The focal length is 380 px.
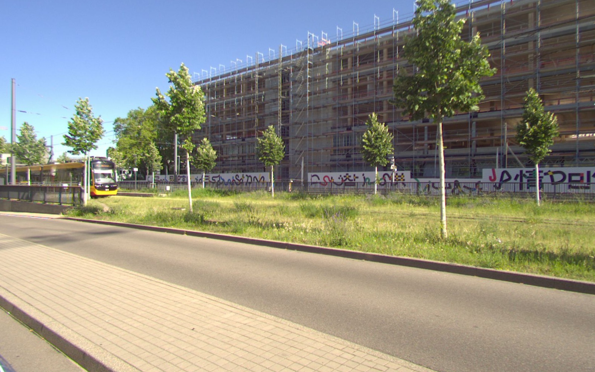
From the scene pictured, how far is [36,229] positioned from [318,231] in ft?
34.2

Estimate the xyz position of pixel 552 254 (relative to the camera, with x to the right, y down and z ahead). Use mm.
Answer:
(4723, 1229, 7033)

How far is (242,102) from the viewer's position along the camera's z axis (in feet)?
216

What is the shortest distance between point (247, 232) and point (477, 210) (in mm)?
15111

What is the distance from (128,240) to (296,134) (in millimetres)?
44804

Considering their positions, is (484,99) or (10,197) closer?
(484,99)

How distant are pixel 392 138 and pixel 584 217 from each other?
1316 centimetres

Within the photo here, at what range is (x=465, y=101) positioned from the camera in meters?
8.60

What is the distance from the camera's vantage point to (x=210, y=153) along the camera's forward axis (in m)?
39.4

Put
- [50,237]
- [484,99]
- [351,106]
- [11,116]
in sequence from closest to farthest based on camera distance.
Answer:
[484,99]
[50,237]
[11,116]
[351,106]

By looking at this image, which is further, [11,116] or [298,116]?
[298,116]

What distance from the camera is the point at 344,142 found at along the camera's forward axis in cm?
5249

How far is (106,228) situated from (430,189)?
3502cm

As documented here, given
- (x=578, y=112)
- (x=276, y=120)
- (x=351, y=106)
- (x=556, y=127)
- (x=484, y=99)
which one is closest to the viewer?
(x=484, y=99)

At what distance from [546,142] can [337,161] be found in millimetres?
31909

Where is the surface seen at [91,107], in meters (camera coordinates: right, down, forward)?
(-11.85, -4.40, 21.58)

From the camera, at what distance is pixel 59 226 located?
46.7ft

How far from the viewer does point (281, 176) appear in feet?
201

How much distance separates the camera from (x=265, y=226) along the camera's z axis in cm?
1162

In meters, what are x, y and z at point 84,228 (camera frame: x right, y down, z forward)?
(-7.58, 1.46, 13.40)

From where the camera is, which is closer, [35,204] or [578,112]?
[35,204]

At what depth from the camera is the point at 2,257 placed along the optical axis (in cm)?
726

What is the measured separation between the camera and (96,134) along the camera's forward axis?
21.2 meters
